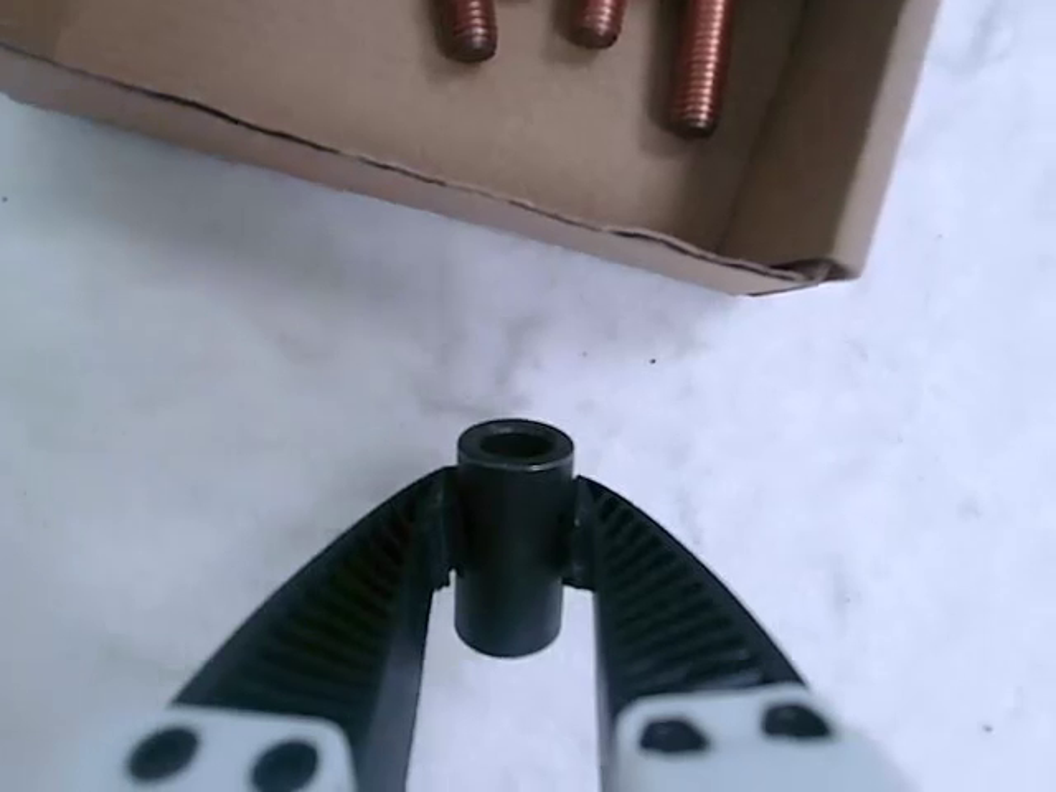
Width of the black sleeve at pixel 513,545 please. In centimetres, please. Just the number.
2.1
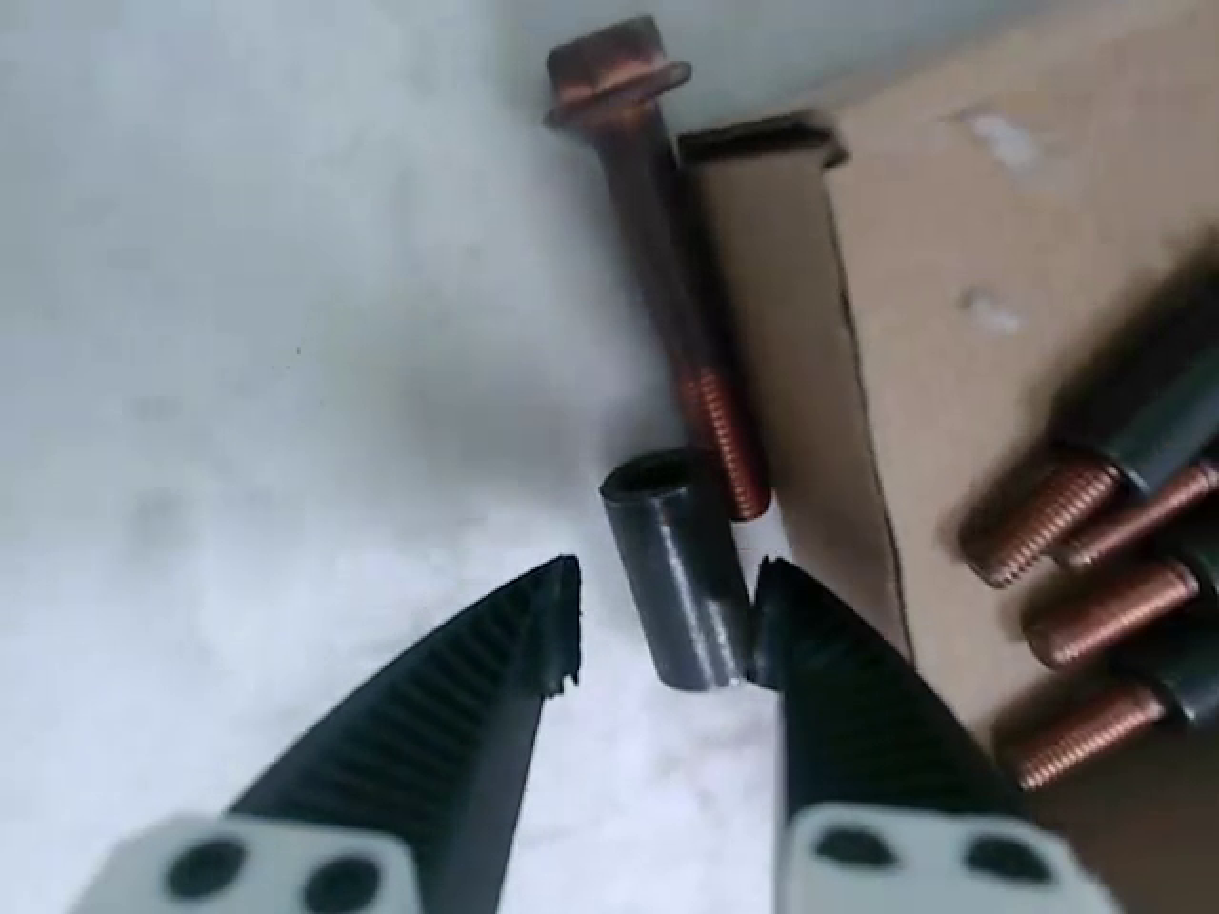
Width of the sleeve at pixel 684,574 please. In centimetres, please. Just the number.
1.7
